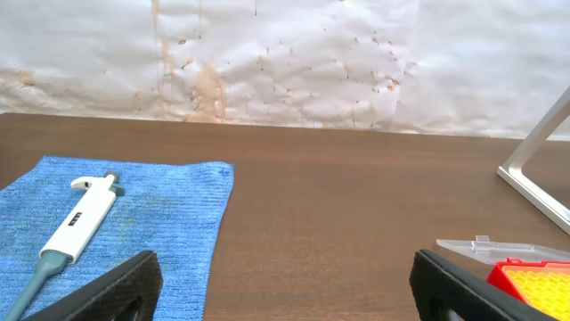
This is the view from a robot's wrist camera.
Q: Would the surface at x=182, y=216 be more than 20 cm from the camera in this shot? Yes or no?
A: yes
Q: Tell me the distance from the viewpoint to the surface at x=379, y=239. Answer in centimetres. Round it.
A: approx. 35 cm
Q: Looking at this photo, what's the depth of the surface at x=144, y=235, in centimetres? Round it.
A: approx. 32 cm
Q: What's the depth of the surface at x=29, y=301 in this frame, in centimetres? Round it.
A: approx. 25 cm
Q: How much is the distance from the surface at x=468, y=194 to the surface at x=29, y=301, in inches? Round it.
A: approx. 22 in
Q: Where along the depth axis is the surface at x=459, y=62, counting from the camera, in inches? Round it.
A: approx. 22 in
